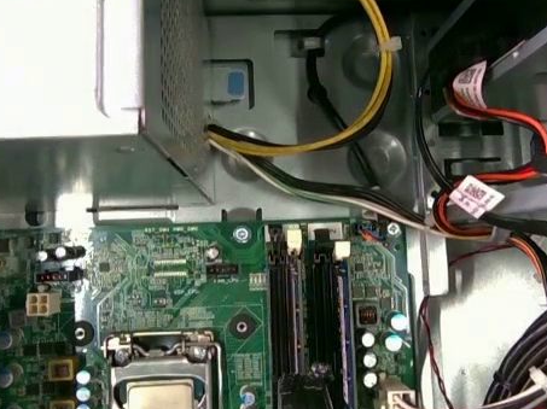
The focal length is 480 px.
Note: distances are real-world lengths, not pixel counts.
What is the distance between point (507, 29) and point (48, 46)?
0.152 metres

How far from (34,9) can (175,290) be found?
15.7 centimetres

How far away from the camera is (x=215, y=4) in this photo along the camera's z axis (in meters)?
0.239

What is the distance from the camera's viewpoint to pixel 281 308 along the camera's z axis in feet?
0.731

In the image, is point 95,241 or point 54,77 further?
point 95,241

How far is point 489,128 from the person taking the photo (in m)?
0.243

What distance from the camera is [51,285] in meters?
0.224

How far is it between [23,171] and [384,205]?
155 millimetres

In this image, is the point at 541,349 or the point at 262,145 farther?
the point at 262,145

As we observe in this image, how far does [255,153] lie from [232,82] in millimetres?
55

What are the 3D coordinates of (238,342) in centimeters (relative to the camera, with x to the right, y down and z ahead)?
(-1.6, 6.5, 22.5)

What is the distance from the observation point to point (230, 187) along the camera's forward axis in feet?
0.791

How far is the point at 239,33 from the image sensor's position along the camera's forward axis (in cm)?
25.0

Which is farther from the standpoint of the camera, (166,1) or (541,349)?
(541,349)

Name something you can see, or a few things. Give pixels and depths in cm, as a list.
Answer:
- yellow lead (385, 64): 17.5 cm
- processor socket (163, 401): 21.5 cm
- ram (341, 317): 21.2 cm
- power supply (9, 22): 8.9 cm

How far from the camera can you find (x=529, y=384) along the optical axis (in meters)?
0.178

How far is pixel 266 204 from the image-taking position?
24.0 centimetres

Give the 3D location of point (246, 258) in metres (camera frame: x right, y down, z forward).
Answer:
(-0.013, 0.026, 0.228)
